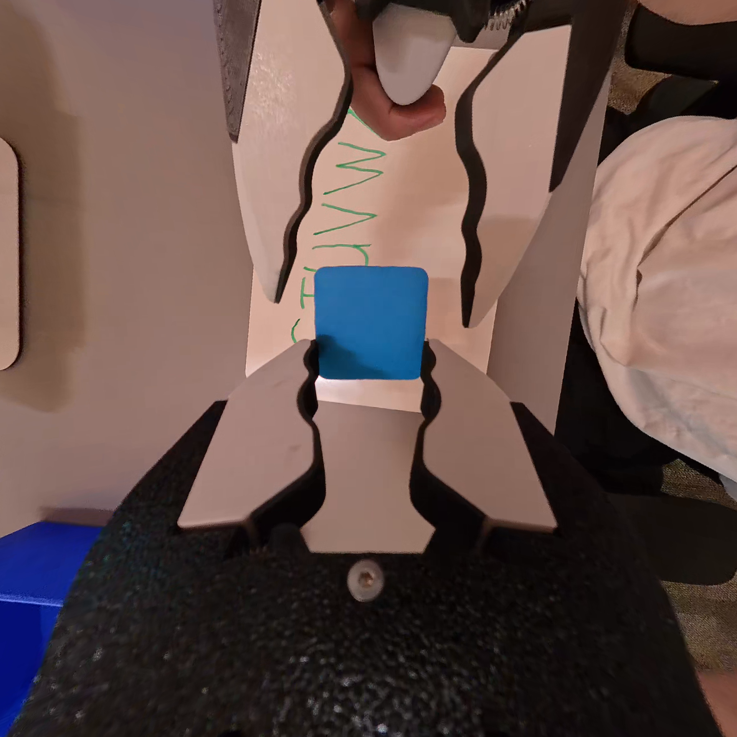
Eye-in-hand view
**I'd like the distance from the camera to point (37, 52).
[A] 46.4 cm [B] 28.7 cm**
B

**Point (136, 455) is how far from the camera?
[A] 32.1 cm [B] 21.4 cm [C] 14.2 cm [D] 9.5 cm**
A

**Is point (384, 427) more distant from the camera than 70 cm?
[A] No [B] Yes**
A

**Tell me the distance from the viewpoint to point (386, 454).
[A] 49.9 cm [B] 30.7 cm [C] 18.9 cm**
B

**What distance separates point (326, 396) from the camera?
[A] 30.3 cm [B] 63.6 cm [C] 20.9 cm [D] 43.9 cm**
A

